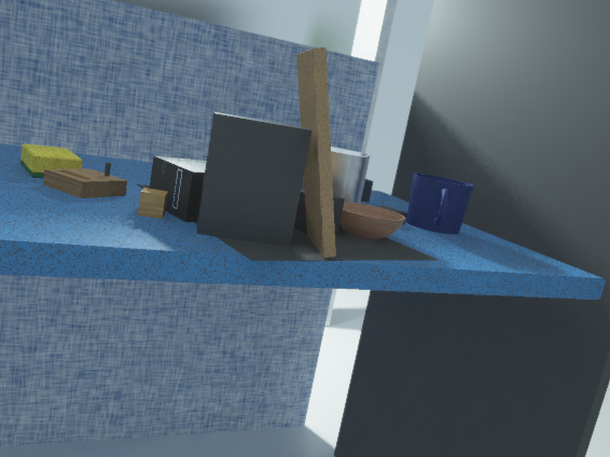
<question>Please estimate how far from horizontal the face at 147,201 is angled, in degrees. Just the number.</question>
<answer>90</answer>
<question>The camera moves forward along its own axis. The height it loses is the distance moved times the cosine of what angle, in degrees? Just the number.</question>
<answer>78</answer>
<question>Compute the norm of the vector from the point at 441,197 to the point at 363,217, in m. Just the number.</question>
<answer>0.211</answer>
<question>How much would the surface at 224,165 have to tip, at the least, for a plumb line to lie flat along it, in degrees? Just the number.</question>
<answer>0</answer>
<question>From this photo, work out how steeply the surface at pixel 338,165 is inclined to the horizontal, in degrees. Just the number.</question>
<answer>90</answer>
